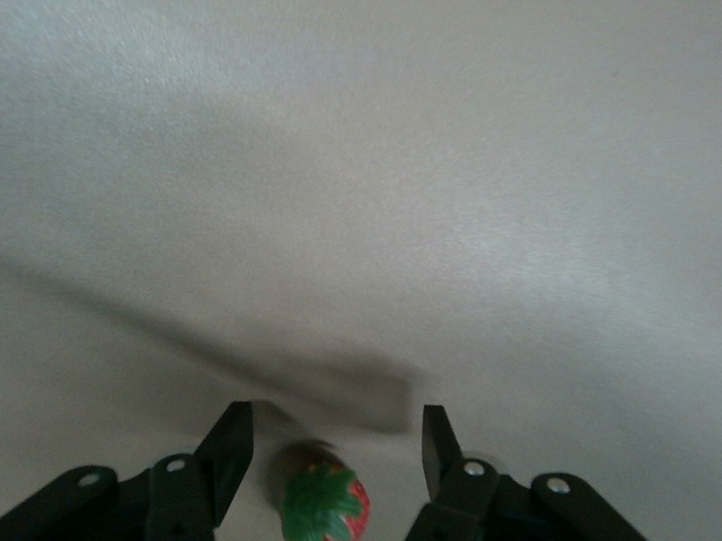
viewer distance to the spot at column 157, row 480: 10.7 centimetres
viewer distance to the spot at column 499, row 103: 14.9 centimetres
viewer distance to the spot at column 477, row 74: 14.7 centimetres
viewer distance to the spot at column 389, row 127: 14.7 centimetres
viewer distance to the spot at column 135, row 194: 14.2 centimetres
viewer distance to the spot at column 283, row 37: 13.9 centimetres
